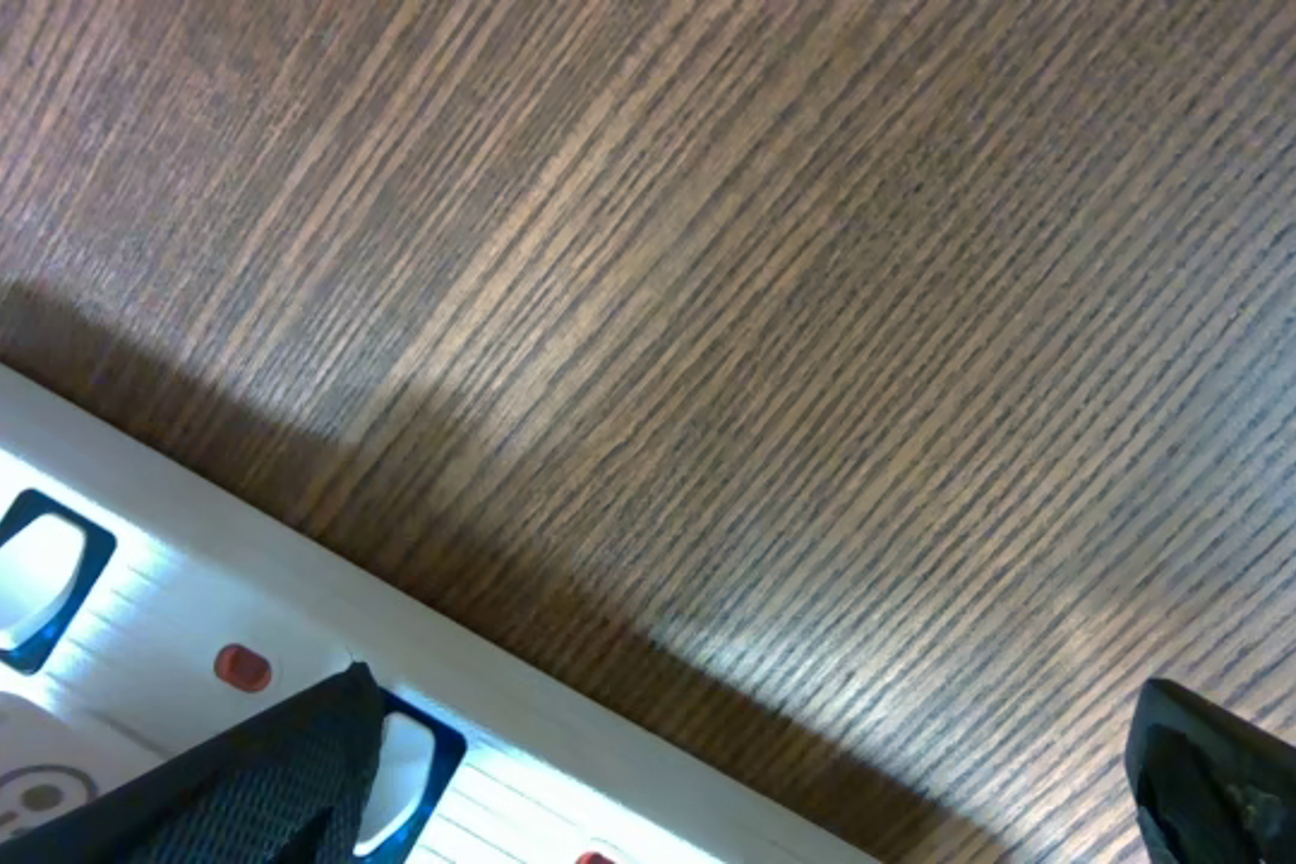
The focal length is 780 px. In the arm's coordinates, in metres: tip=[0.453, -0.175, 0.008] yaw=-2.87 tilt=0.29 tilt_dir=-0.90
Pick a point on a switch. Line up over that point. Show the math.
Switch: pixel (39, 553)
Spot straight below the gripper: (771, 644)
Offset right in the picture ≈ -0.097 m
Offset up in the picture ≈ 0.016 m
Picture right, in the arm's axes = (cos(yaw), sin(yaw)) = (cos(-2.87), sin(-2.87)) = (-0.963, -0.268)
Picture up, in the arm's axes = (-sin(yaw), cos(yaw)) = (0.268, -0.963)
Move = offset right · picture right + offset up · picture up = -0.097 · (-0.963, -0.268) + 0.016 · (0.268, -0.963) = (0.098, 0.011) m
New position = tip + move = (0.453, -0.175) + (0.098, 0.011) = (0.551, -0.164) m
Length of the move = √(0.098² + 0.011²) = 0.099 m
Lined up before moving (within 0.02 m)? 0.099 ≥ 0.02, so no
